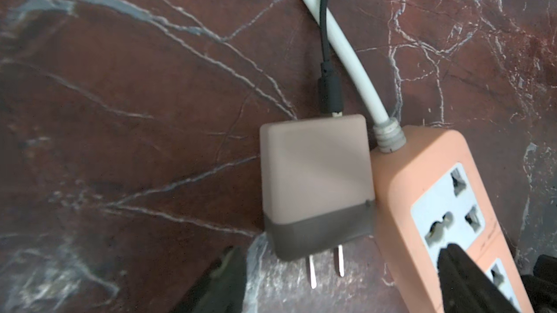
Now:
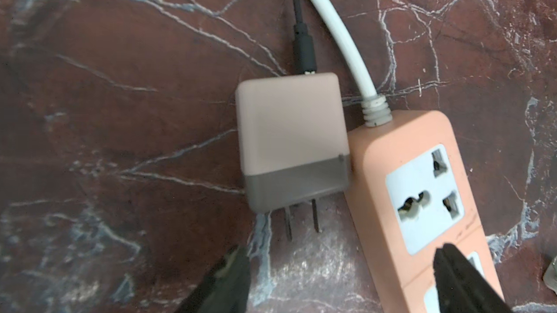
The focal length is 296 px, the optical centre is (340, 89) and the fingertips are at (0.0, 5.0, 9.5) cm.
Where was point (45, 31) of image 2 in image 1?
[37, 47]
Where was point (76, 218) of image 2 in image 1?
[51, 255]
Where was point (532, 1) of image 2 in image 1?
[537, 46]
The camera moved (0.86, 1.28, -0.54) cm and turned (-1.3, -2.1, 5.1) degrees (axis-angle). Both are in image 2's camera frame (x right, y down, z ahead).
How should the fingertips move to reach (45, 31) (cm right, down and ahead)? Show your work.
In image 1: (37, 47)
Lens distortion: small
Without the rotation = (37, 47) rotated by (1.3, 2.1, -5.1) degrees = (55, 68)
Shift in y = 68 − 31 = 37 px
Pixels from centre = 68 − 89 = -21 px
Depth = (focal length × move down − pixels from centre × move ahead) ÷ shift = (296 × 1.28 − (-21) × (-0.54)) ÷ 37 = (378.88 − 11.34) ÷ 37 = 367.54 ÷ 37 = 9.9 cm
Right of the camera = (x − centre x) × depth ÷ focal length = (45 − 340) × 9.9 ÷ 296 = -9.9 cm
Down from the camera = (y − centre y) × depth ÷ focal length = (31 − 89) × 9.9 ÷ 296 = -1.9 cm
From the fingertips = (right, down, depth) − fingertips = (-9.9, -1.9, 9.9) − (0.0, 5.0, 9.5) = (-9.9, -6.9, 0.4) cm
Between the fingers? no
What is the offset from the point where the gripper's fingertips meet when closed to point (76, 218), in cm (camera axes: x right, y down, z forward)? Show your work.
In image 1: (51, 255)
Lens distortion: small
Without the rotation = (51, 255) rotated by (1.3, 2.1, -5.1) degrees = (90, 264)
Shift in y = 264 − 218 = 46 px
Pixels from centre = 264 − 89 = 175 px
Depth = (focal length × move down − pixels from centre × move ahead) ÷ shift = (296 × 1.28 − 175 × (-0.54)) ÷ 46 = (378.88 − (-94.5)) ÷ 46 = 473.38 ÷ 46 = 10.3 cm
Right of the camera ≈ -9.2 cm
Down from the camera ≈ 4.2 cm
From the fingertips = (right, down, depth) − fingertips = (-9.2, 4.2, 10.3) − (0.0, 5.0, 9.5) = (-9.2, -0.8, 0.8) cm
Between the fingers? no
